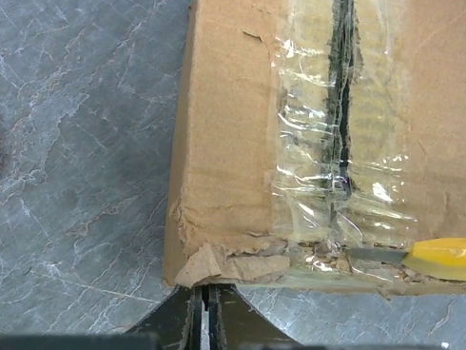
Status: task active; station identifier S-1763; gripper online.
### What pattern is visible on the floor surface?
Pale, marble-like veins

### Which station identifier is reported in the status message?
The reported station identifier is S-1763.

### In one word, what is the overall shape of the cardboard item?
Rectangular

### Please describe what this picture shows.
The picture shows a worn, taped cardboard box above a grey floor, with a yellow-handled knife at its near edge and part of a black gripper at the bottom.

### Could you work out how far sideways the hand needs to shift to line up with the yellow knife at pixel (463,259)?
Roughly 0.063 m right.

